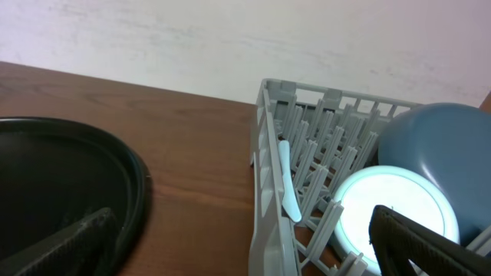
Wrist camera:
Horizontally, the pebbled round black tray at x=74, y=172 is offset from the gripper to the left.
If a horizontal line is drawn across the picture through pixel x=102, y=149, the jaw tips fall below it.
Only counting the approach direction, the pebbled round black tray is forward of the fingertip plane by 20 cm.
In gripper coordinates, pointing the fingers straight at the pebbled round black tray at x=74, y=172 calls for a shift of 22 cm to the left and 11 cm down.
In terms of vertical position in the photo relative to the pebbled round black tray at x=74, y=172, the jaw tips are further down.
